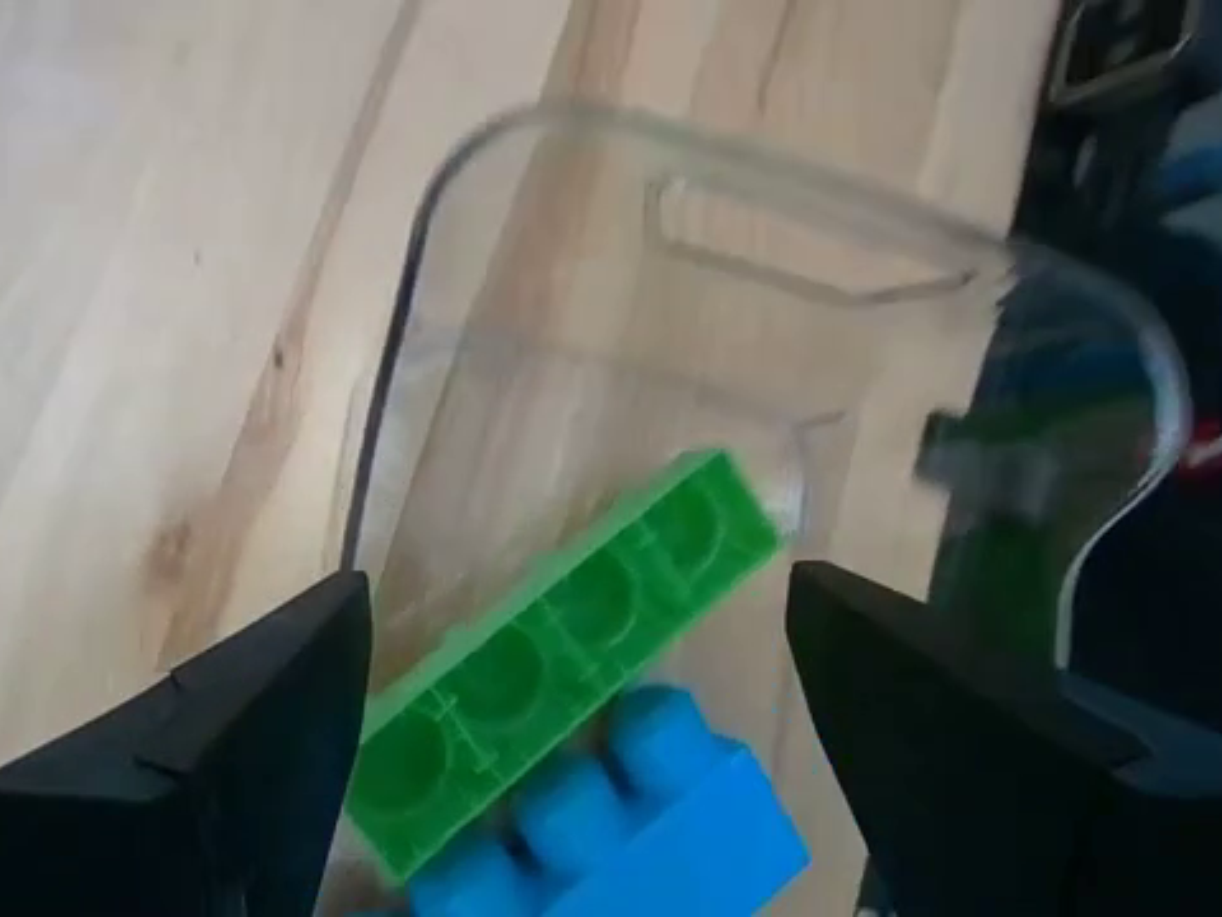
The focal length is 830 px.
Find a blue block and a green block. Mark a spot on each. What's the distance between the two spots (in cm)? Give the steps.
Blue block: at (665, 839), depth ≈ 20.6 cm
Green block: at (528, 671), depth ≈ 19.2 cm
Offset across the image ≈ 5.8 cm
Depth offset = 20.6 - 19.2 = 1.4 cm
Total distance = √(offset across the image² + depth offset²) = √(5.8² + 1.4²) = 6.0 cm
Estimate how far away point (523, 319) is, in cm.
24.3
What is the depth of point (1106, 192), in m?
0.290
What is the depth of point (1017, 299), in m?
0.304
